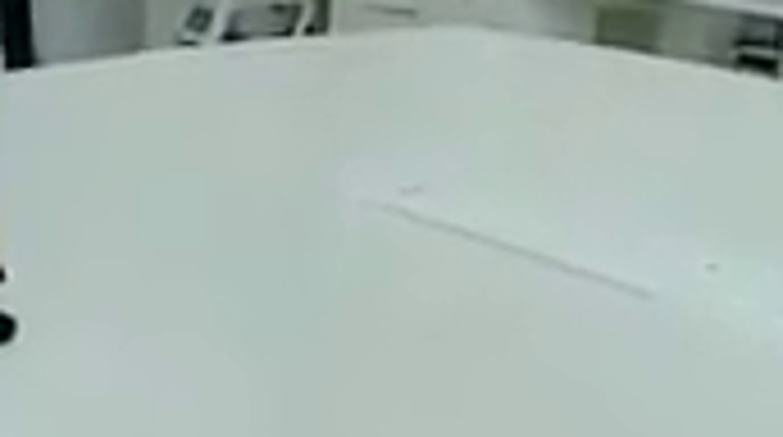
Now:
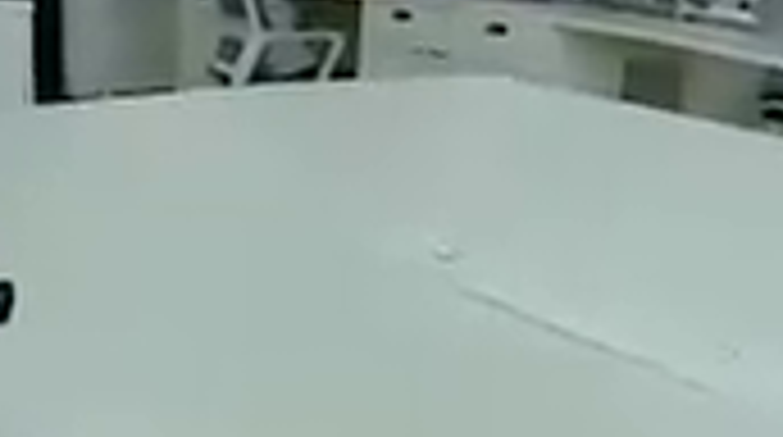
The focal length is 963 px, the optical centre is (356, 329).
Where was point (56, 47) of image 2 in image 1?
[25, 24]
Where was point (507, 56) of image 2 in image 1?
[479, 11]
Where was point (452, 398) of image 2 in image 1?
[439, 338]
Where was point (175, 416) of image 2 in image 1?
[156, 368]
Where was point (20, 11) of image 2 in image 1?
out of view
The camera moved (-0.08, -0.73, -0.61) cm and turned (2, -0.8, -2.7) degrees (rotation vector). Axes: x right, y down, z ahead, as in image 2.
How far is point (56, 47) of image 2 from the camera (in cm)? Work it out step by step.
Same point in image 1: (25, 24)
Lens distortion: too large to triangulate
Depth by eye: about 455.7 cm
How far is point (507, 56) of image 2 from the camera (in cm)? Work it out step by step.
Same point in image 1: (479, 11)
Lens distortion: too large to triangulate
Depth by eye: about 274.3 cm
